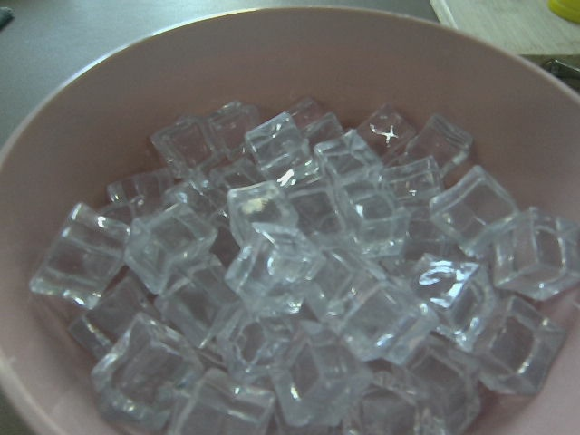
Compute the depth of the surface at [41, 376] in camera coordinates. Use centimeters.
13.2 centimeters
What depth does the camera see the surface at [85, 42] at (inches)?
14.5 inches
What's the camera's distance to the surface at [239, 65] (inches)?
8.9 inches
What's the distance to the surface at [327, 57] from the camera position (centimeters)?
22.0 centimeters
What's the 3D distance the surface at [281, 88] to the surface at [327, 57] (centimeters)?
3.0 centimeters
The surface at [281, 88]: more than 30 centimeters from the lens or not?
no
